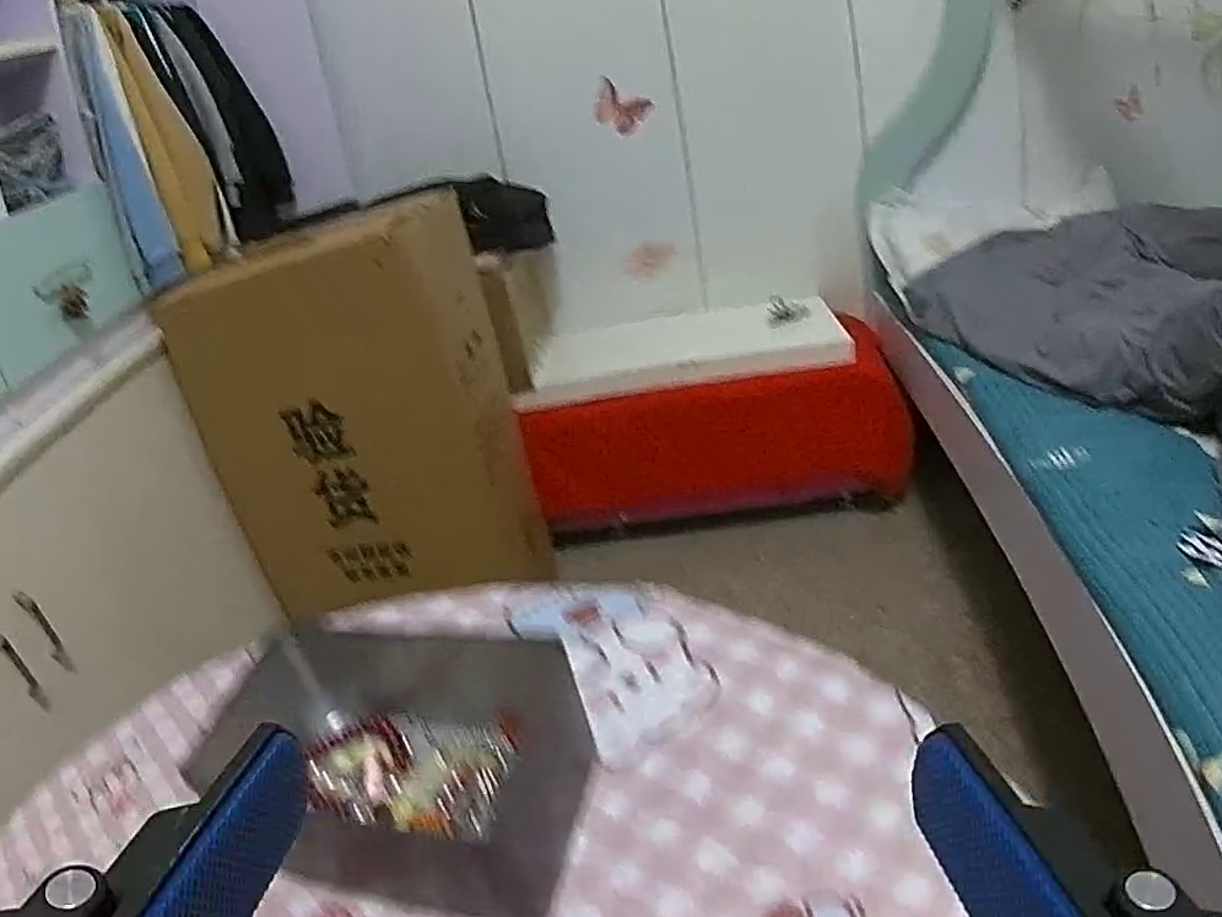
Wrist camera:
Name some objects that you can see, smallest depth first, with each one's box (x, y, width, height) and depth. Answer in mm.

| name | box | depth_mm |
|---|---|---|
| large cardboard box | [153, 193, 400, 423] | 1063 |
| yellow jacket | [96, 4, 131, 269] | 1083 |
| black bag | [373, 176, 182, 77] | 1350 |
| white pillow | [869, 168, 249, 123] | 1424 |
| red stool | [519, 315, 395, 215] | 1475 |

